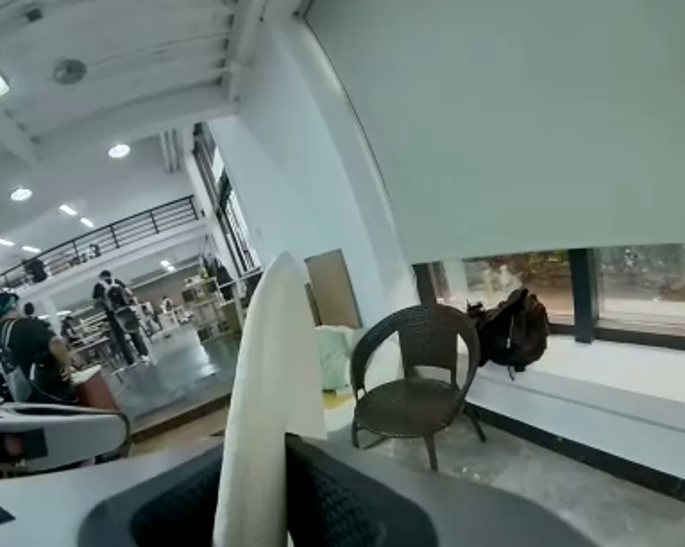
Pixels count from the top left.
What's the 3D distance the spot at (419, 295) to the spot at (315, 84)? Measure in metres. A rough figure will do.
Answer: 1.5
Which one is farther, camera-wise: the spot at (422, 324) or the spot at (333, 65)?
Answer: spot at (333, 65)
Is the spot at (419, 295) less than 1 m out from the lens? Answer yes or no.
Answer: No
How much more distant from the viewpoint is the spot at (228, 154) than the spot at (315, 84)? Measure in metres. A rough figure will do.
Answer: 1.8
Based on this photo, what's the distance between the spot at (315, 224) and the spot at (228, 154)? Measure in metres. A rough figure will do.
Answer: 2.2
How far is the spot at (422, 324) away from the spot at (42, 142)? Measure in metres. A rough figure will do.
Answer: 3.3
